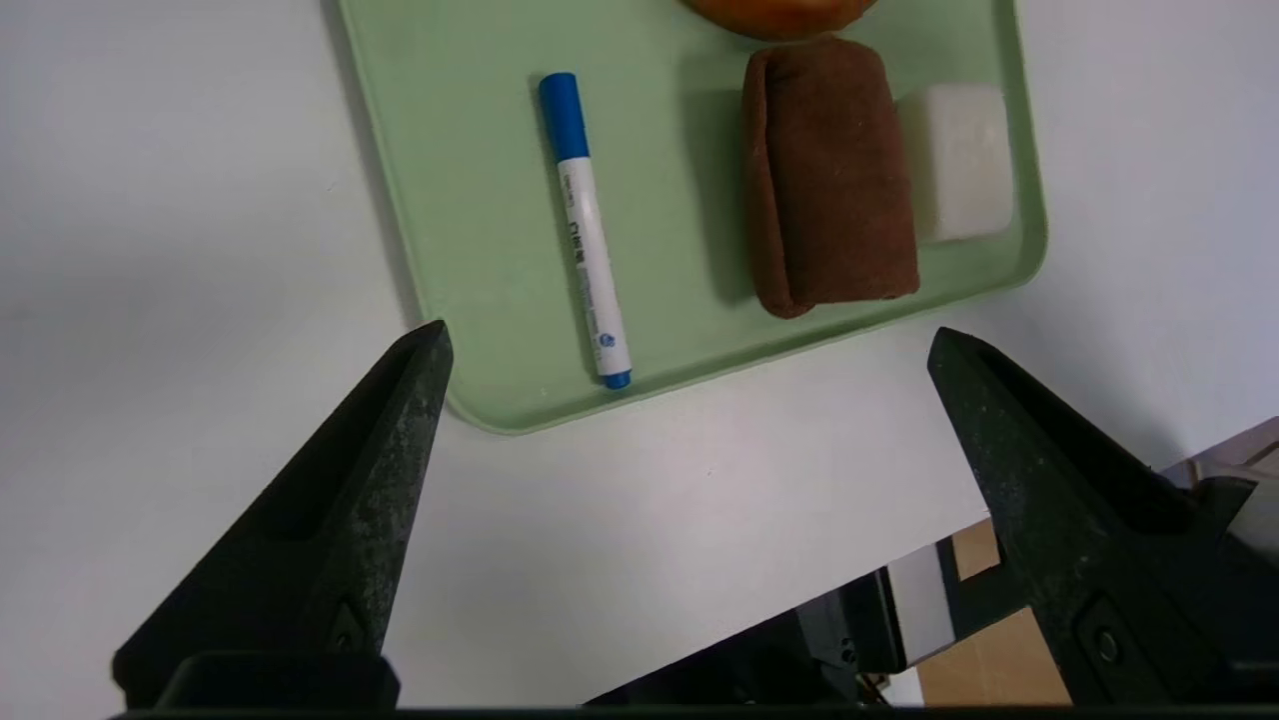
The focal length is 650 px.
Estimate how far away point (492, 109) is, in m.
0.29
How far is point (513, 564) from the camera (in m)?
0.30
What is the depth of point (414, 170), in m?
0.28
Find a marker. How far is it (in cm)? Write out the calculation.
Pixel: (589, 235)
Opposite edges: (554, 73), (615, 389)
Apparent span = √((615 − 554)² + (389 − 73)²) = 322 px
Real span ≈ 14.5 cm
Depth = focal length × real span / apparent span = 650 × 14.5 / 322 = 29.3 cm
